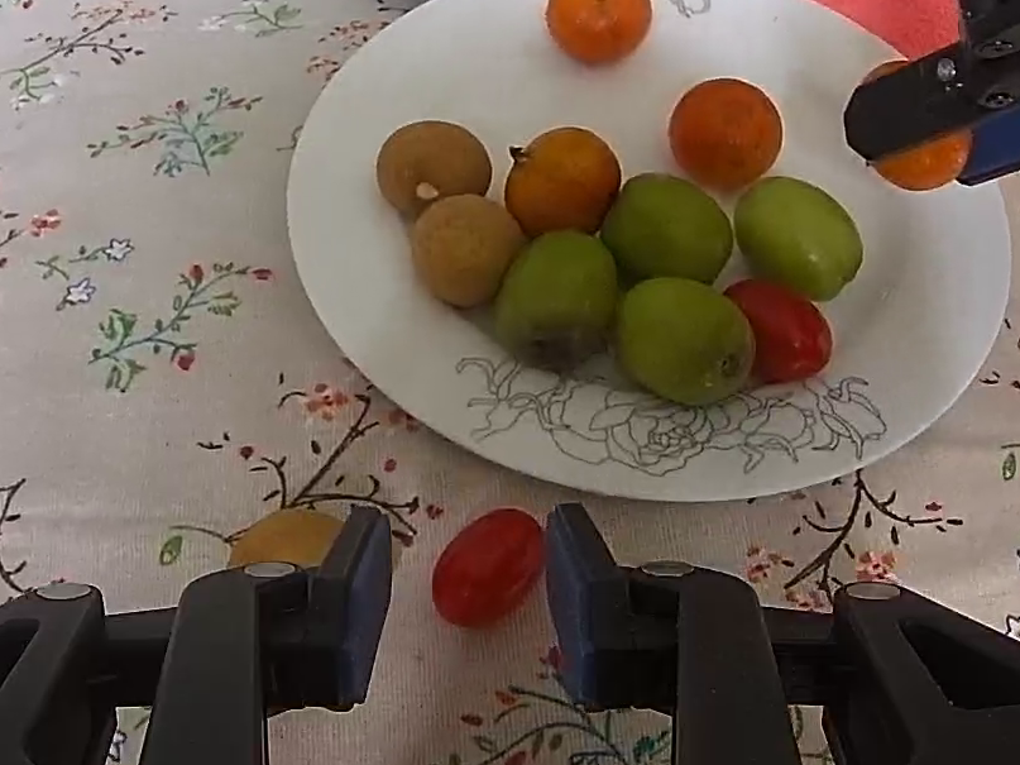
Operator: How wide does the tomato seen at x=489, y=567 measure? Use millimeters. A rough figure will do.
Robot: 19 millimeters
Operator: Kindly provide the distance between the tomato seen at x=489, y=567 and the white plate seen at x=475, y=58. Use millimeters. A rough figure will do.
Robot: 172 millimeters
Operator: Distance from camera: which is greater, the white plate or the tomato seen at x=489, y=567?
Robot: the white plate
